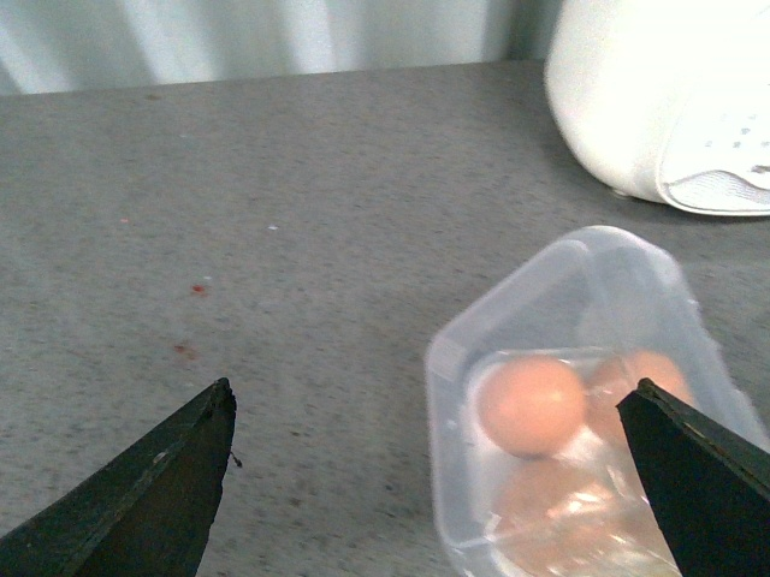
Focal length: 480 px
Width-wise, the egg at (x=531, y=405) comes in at 40 mm.
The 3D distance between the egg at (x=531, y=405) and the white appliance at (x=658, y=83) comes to 202 mm.
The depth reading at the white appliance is 261 mm.
